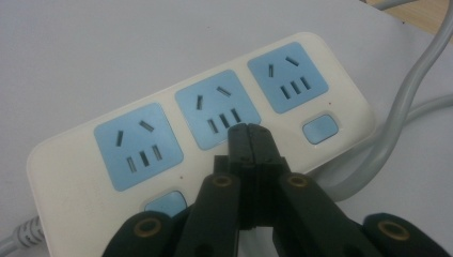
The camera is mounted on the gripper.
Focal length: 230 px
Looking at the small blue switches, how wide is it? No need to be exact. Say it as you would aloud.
One centimetre
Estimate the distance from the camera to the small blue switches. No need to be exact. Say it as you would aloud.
Twelve centimetres
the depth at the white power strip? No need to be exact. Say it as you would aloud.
Eleven centimetres
